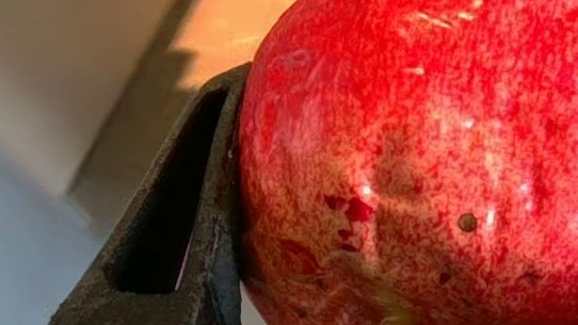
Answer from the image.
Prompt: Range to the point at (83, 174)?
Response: The depth is 52.5 in.

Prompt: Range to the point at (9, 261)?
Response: The depth is 40.6 in.

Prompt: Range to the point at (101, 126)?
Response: The depth is 50.5 in.

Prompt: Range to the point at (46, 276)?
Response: The depth is 43.9 in.

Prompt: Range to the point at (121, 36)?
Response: The depth is 50.6 in.

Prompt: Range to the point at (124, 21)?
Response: The depth is 50.5 in.

